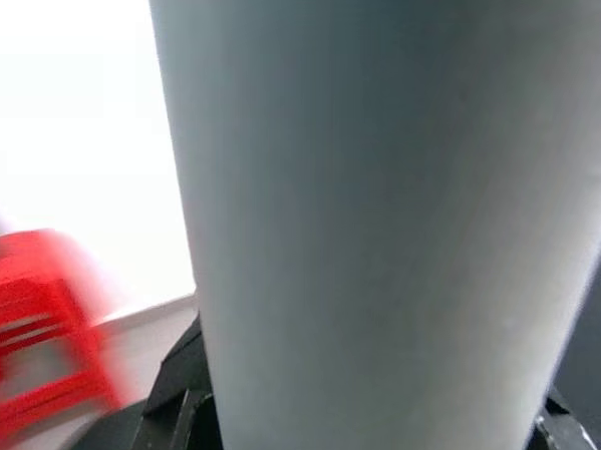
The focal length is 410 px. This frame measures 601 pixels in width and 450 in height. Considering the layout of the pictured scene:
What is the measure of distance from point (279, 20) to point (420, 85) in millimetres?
14

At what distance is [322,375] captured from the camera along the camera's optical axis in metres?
0.050

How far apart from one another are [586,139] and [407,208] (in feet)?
0.059

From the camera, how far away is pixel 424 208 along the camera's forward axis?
4.0 centimetres

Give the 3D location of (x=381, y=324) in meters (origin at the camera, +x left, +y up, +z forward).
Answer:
(-0.009, -0.011, 0.046)

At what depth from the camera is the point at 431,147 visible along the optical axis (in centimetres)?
3.8

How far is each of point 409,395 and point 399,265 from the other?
2.0 centimetres

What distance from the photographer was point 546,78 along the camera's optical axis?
0.119 feet

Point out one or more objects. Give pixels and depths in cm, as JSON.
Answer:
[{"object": "pale tube", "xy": [376, 232], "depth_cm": 4.1}]

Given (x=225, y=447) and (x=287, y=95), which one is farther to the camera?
(x=225, y=447)

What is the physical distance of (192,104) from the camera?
40 millimetres

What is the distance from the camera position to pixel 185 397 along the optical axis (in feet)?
0.202

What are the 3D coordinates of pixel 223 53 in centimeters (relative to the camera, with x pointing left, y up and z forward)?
(0.7, 1.6, 3.7)

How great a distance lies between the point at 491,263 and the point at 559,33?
22 mm

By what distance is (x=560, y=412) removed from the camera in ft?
0.207

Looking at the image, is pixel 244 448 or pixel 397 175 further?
pixel 244 448

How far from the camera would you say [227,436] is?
0.060 metres
